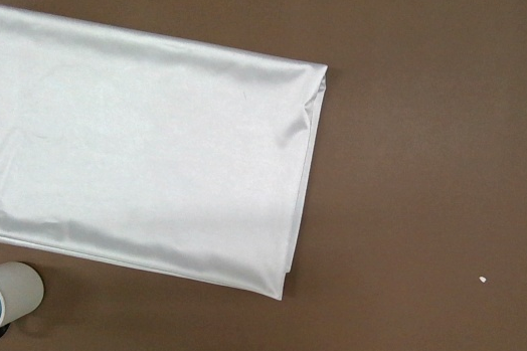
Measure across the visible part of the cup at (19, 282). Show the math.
Actual size ≈ 8.4 cm
Edge pixels: (19, 262), (19, 317)
Size in the image = 317 - 262 = 55 px
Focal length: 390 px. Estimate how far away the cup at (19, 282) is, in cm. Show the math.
Depth = focal length · actual size / size in the image = 390 · 8.4 / 55 = 59.6 cm
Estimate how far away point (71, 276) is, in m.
0.621
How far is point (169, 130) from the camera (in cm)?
58.1
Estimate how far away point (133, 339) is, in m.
0.630
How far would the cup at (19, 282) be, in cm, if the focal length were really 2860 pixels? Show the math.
Depth = focal length · actual size / size in the image = 2860 · 8.4 / 55 = 436.8 cm
